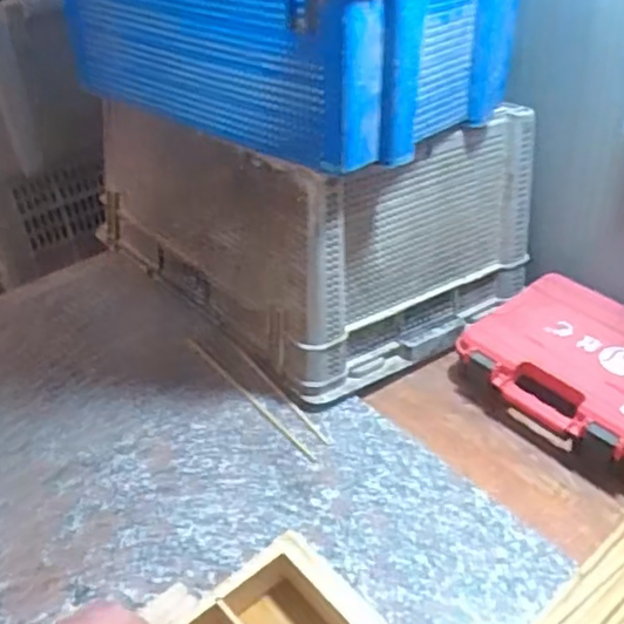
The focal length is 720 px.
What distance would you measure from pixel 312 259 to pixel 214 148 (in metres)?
0.26

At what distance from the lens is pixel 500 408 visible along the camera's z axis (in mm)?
938

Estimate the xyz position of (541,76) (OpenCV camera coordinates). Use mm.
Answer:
(299, -306, 913)

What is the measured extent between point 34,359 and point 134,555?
46.1cm

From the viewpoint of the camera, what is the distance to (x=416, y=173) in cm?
90.1

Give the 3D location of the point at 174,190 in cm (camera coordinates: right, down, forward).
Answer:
(-22.0, -19.5, 114.5)

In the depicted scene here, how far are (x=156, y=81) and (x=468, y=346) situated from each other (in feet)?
1.80

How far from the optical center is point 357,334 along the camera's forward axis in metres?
0.97

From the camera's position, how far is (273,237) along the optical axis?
0.92 metres

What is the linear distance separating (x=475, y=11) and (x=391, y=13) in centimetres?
17.2

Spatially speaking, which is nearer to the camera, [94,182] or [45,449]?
[45,449]

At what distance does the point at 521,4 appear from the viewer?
34.05 inches

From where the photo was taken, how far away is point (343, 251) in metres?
0.90

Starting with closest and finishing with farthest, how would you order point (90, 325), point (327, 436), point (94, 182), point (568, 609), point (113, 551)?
1. point (568, 609)
2. point (113, 551)
3. point (327, 436)
4. point (90, 325)
5. point (94, 182)

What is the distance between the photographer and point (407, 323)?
1.01 meters

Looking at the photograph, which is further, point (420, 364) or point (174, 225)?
point (174, 225)

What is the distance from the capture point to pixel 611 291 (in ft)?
3.34

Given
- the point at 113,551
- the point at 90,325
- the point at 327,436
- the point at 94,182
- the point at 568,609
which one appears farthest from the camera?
the point at 94,182

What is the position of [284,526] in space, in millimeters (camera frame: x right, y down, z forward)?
(-31, 239, 821)

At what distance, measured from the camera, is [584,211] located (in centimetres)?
100.4

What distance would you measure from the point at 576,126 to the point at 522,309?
26.4cm

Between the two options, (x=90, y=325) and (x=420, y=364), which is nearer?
(x=420, y=364)

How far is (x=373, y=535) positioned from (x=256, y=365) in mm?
328
